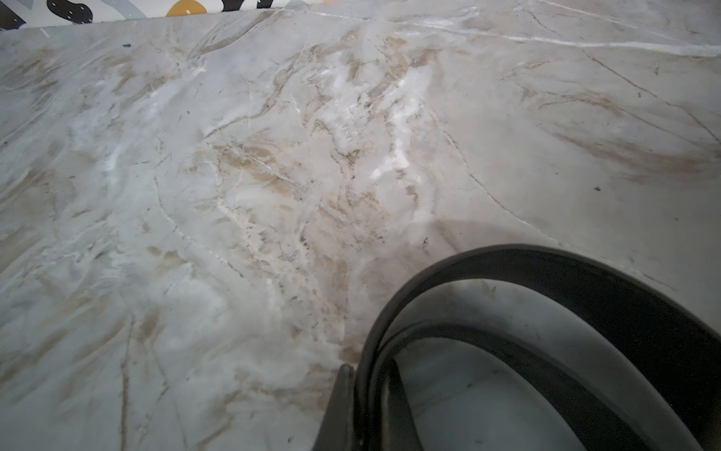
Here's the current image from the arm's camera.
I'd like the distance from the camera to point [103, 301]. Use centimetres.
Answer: 13.2 centimetres
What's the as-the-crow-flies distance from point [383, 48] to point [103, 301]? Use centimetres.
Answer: 24.7 centimetres
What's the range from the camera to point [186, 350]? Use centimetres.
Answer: 11.9 centimetres
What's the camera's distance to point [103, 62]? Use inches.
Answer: 9.1 inches
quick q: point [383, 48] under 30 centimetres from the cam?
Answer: yes
